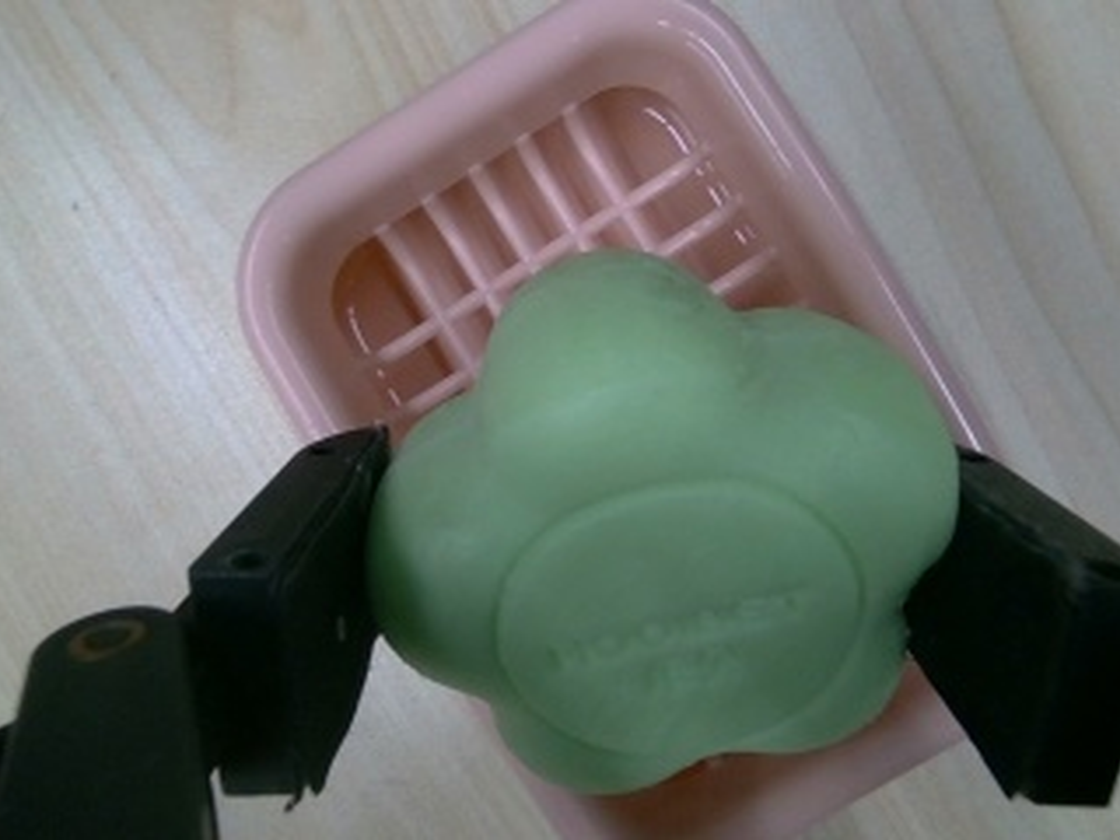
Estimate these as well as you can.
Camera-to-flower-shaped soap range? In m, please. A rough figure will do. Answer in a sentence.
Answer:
It's roughly 0.07 meters from the lens.
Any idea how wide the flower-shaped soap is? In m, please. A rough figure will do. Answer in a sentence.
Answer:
I'd estimate 0.06 meters.
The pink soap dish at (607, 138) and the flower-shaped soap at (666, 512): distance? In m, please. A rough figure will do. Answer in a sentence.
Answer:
My estimate is 0.07 meters.
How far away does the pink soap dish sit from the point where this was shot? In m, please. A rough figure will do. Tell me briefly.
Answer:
Depth: 0.12 meters.
